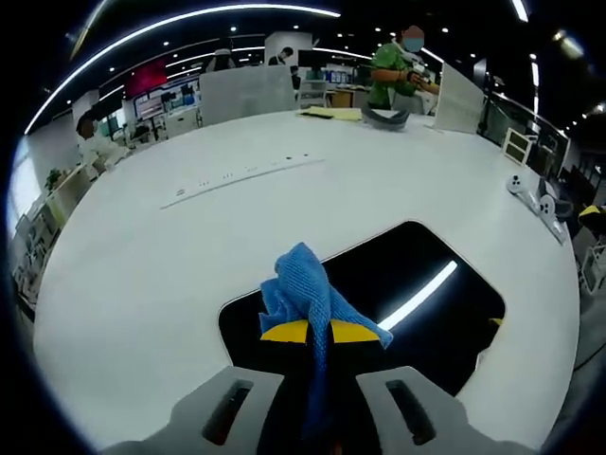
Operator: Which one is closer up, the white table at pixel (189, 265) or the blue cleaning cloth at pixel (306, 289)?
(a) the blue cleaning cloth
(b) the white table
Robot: (a) the blue cleaning cloth
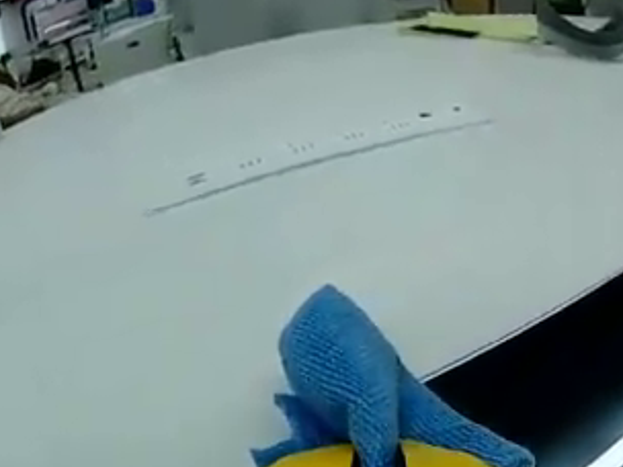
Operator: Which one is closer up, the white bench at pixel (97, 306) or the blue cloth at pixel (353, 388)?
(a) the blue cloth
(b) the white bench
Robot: (a) the blue cloth
